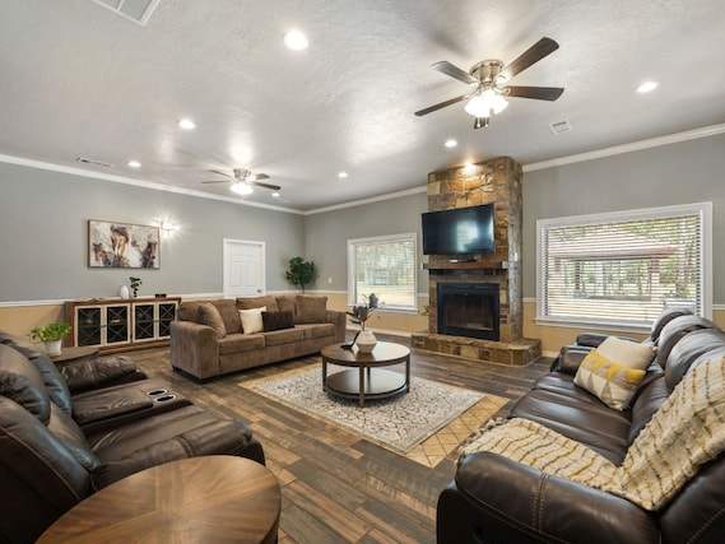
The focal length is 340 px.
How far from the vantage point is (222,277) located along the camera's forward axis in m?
6.95

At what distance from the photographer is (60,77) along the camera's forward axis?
9.17 feet

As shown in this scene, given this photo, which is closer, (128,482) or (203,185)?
(128,482)

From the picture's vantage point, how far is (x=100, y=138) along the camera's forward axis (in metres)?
4.03

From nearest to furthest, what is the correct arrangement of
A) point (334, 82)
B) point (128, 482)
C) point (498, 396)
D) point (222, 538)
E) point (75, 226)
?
point (222, 538)
point (128, 482)
point (334, 82)
point (498, 396)
point (75, 226)

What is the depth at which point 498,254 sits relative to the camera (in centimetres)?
487

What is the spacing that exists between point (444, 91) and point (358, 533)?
327 centimetres

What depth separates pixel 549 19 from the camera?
7.07 ft

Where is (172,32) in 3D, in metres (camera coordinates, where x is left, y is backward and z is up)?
(1.28, -2.28, 1.62)

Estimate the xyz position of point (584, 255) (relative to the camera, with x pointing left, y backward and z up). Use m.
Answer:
(-3.08, -4.63, 0.23)

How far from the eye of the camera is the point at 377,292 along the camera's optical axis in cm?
721

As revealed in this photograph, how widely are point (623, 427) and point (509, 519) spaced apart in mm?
1234

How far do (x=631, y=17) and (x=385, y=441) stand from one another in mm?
3293

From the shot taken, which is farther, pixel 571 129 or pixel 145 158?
pixel 145 158

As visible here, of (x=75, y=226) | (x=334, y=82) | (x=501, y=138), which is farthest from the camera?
(x=75, y=226)

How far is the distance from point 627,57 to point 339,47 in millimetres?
2161

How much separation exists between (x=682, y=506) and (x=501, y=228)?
4319 millimetres

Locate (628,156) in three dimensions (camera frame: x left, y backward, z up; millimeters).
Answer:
(-3421, -4280, 1489)

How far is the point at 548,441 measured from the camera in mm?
1503

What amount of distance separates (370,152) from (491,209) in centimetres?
191

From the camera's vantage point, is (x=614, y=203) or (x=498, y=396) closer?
(x=498, y=396)

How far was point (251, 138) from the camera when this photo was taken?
4.05 metres

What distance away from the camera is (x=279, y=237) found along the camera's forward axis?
26.2 feet
